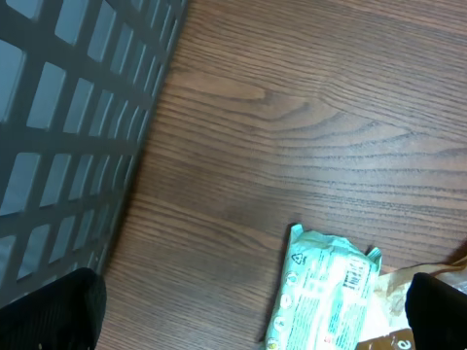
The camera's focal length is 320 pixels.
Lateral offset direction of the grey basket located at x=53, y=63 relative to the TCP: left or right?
left
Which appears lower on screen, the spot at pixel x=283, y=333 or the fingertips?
the spot at pixel x=283, y=333
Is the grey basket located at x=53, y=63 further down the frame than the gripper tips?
no
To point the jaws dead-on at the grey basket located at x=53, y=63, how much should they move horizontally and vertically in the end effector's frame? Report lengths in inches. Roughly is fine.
left by 3 inches, then up by 2 inches
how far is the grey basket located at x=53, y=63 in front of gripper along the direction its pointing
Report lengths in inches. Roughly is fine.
2 inches
